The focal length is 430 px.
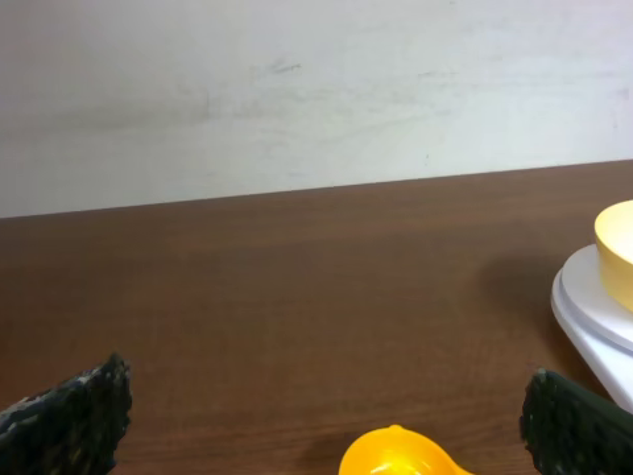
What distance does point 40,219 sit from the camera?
25.10 inches

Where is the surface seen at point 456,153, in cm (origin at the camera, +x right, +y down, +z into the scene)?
(20.0, -11.9, 59.9)

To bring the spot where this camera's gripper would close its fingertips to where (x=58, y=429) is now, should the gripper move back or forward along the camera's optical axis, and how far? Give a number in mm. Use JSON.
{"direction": "back", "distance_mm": 22}

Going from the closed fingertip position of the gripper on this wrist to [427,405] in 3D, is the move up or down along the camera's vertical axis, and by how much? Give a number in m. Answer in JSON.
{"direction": "down", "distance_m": 0.080}

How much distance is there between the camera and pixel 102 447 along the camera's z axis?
8.6 cm

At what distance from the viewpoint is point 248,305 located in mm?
407

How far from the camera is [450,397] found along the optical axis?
290mm

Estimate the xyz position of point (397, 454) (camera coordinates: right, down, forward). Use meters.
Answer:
(0.044, 0.117, 0.227)

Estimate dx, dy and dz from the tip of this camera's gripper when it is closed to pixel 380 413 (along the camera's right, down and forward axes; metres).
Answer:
(0.040, 0.085, 0.192)

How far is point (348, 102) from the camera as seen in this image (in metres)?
0.57

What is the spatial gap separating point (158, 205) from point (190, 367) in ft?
1.16

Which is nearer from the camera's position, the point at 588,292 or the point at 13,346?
the point at 588,292

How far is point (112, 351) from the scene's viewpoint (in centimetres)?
37.1

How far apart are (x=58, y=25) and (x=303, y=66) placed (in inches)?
11.75

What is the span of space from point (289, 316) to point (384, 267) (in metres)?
0.11

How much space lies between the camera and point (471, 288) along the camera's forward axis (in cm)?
39.0

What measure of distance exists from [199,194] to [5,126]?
26.5 cm

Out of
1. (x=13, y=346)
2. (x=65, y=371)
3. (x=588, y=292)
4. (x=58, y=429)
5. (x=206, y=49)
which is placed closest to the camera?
(x=58, y=429)

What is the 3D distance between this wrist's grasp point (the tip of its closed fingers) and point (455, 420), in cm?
21.7

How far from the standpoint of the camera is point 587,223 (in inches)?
18.25

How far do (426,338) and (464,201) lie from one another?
0.854 feet

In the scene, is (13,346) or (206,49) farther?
(206,49)

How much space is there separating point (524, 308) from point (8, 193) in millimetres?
695

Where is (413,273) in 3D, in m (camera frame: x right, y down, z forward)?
(0.096, 0.036, 0.421)

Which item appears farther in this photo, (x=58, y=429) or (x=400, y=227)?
(x=400, y=227)

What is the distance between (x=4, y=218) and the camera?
0.66 meters

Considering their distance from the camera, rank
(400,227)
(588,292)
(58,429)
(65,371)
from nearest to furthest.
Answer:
1. (58,429)
2. (588,292)
3. (65,371)
4. (400,227)
